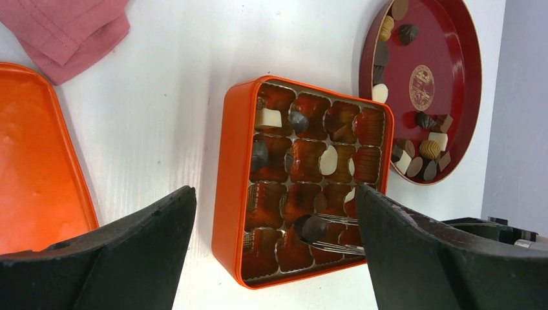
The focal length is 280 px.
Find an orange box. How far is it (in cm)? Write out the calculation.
Pixel: (265, 196)
Edge pixels: (292, 281), (312, 86)
Size in pixels = √((312 − 292)² + (281 − 86)²) = 196 px
Physical size ≈ 18.4 cm
Distance from the camera = focal length × physical size ÷ size in pixels = 280 × 18.4 ÷ 196 = 26.3 cm
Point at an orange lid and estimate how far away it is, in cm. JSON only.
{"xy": [46, 206], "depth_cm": 19.9}
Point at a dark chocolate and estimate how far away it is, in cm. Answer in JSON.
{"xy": [425, 122], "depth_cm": 42.0}
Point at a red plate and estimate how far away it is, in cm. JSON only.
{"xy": [440, 56], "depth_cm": 45.9}
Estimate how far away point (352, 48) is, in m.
0.35
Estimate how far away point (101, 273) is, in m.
0.07
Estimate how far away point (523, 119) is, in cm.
62.1
